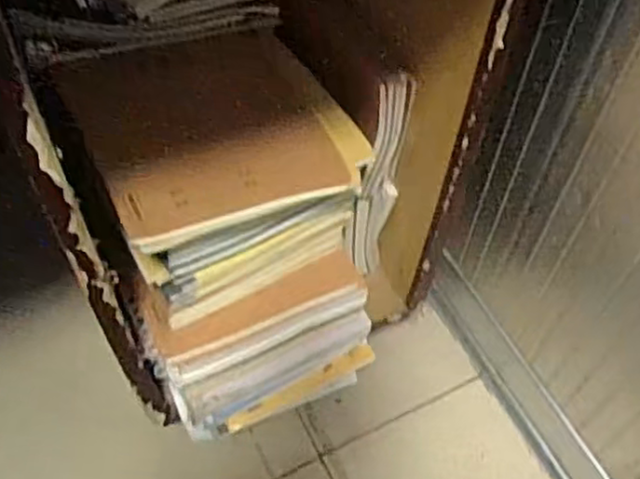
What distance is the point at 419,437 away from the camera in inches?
31.25

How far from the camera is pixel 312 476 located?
773 millimetres

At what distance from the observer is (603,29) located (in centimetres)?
48.6

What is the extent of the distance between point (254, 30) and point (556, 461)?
56.9 centimetres

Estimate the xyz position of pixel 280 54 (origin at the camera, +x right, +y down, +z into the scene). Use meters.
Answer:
(-0.033, -0.156, 0.593)

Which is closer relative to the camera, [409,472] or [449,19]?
[449,19]

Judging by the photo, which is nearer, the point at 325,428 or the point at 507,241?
the point at 507,241

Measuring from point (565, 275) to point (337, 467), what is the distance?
335mm

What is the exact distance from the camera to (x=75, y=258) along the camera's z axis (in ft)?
1.432

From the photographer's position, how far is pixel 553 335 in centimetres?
70.5

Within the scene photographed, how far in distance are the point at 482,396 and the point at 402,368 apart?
0.332 feet

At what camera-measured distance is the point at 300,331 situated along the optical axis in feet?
2.100

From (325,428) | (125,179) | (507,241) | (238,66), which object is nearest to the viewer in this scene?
(125,179)

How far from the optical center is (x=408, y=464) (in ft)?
2.550

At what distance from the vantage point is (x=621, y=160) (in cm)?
51.7

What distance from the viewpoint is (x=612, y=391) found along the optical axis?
647 millimetres

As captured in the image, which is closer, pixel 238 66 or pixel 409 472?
pixel 238 66

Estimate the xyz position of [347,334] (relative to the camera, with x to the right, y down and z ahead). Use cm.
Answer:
(2.7, 9.3, 67.4)

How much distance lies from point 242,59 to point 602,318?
1.281 ft

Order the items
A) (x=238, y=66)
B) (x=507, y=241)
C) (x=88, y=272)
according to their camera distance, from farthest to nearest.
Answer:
(x=507, y=241), (x=238, y=66), (x=88, y=272)

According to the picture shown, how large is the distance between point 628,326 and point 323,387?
0.296m

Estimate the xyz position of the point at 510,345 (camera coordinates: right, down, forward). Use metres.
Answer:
(0.219, 0.122, 0.791)

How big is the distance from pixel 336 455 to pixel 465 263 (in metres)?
0.265
